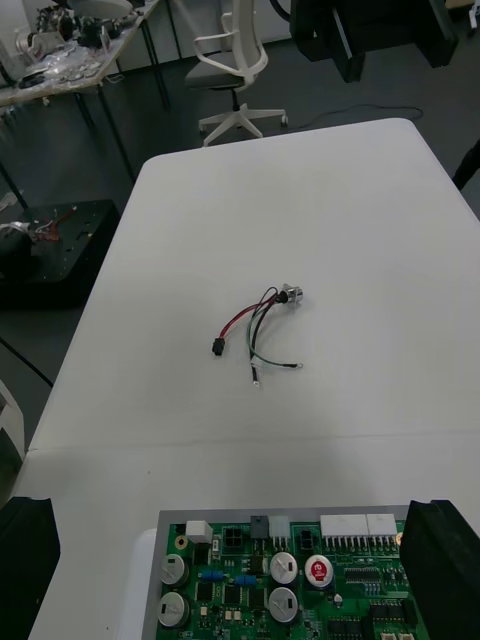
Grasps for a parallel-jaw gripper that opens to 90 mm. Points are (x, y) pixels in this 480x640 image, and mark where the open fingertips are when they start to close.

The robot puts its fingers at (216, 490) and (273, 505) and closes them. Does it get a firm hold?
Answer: No

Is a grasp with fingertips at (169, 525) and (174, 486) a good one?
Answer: No

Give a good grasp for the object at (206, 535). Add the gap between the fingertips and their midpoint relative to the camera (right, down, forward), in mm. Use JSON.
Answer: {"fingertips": [[173, 526], [230, 542]], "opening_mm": 46, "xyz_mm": [-24, 156, 286]}

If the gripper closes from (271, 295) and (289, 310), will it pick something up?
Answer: Yes

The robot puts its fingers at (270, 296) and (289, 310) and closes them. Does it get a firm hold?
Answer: Yes

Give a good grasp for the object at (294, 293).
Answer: [[266, 293], [288, 315]]

